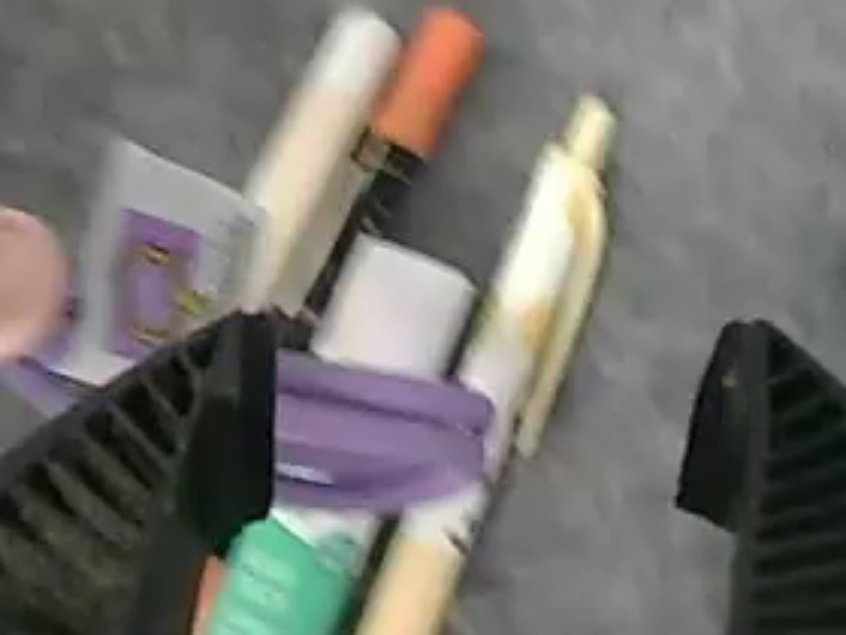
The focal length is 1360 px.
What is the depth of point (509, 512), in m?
0.221
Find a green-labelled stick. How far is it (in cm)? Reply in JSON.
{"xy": [297, 591], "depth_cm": 20.9}
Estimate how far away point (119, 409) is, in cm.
11.1
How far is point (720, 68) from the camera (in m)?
0.234
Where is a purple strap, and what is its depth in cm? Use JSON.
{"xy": [364, 418], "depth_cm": 19.2}
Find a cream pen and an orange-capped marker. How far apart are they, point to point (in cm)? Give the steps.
Cream pen: pixel (524, 303), depth ≈ 21.8 cm
Orange-capped marker: pixel (427, 71), depth ≈ 23.5 cm
Gap across the image ≈ 4.1 cm
Depth gap = 23.5 - 21.8 = 1.7 cm
Total distance = √(gap across the image² + depth gap²) = √(4.1² + 1.7²) = 4.4 cm
